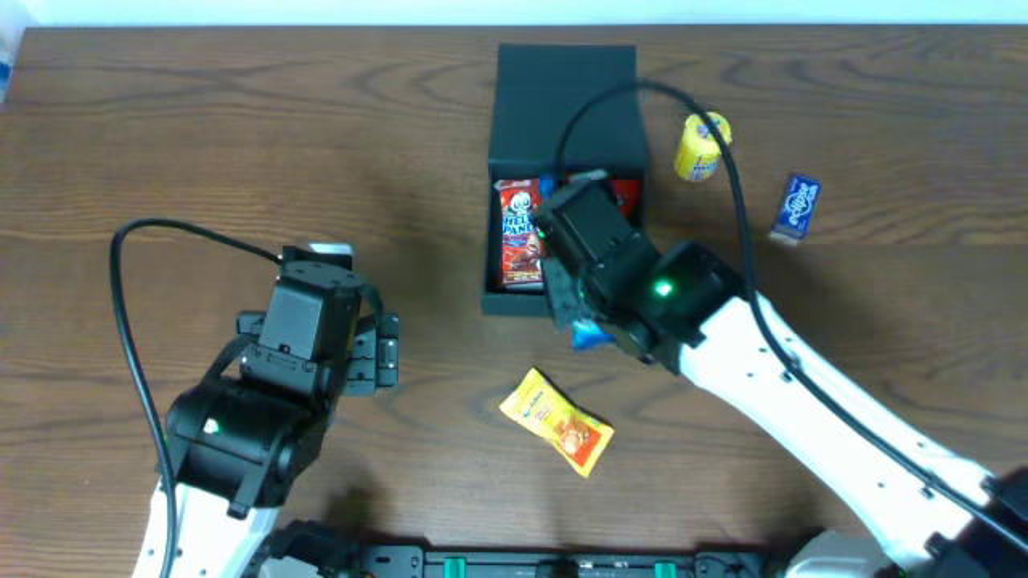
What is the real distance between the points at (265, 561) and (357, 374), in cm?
20.1
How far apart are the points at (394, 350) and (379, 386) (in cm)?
3.6
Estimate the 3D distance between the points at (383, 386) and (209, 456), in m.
0.224
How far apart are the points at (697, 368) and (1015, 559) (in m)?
0.212
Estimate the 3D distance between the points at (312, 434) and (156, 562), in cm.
11.3
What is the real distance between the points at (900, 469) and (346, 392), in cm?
42.3
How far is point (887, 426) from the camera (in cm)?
42.7
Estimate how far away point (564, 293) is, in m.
0.661
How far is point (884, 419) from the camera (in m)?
0.429
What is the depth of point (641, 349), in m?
0.493
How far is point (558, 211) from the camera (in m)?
0.531
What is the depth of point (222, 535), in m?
0.430
